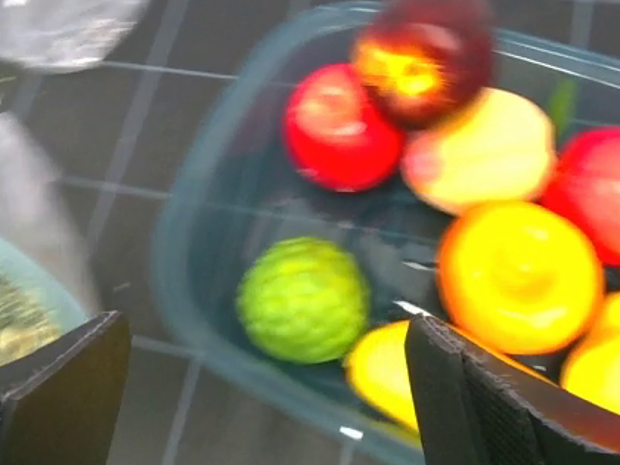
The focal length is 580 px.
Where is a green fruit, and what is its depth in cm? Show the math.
Location: (304, 293)
Opposite edges: (238, 301), (368, 301)
Size in pixels = 368 − 238 = 130 px
Real size ≈ 7.6 cm
Distance from the camera = focal length × real size ÷ size in pixels = 580 × 7.6 ÷ 130 = 33.9 cm
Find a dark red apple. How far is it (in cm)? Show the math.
Location: (422, 58)
Opposite edges: (365, 84), (492, 15)
Size in pixels = √((492 − 365)² + (84 − 15)²) = 145 px
Real size ≈ 7.1 cm
Distance from the camera = focal length × real size ÷ size in pixels = 580 × 7.1 ÷ 145 = 28.4 cm
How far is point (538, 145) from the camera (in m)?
0.32
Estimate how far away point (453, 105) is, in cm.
29.6
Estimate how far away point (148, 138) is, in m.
0.45
